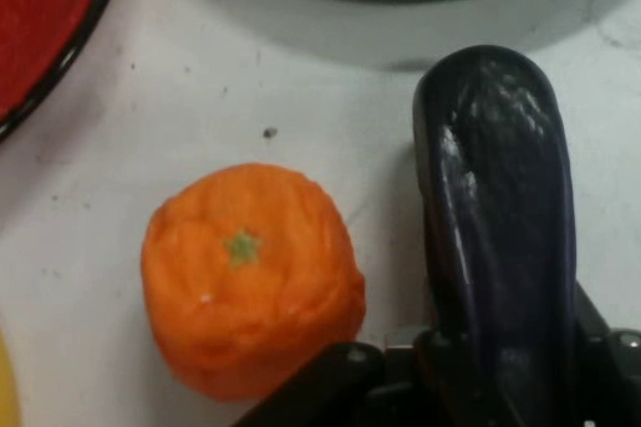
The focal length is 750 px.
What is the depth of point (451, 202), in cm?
16.5
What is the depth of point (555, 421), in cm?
14.9
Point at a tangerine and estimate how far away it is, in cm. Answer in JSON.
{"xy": [250, 279], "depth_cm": 18.1}
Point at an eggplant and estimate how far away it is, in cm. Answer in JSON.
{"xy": [503, 234], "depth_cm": 16.3}
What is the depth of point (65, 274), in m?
0.233
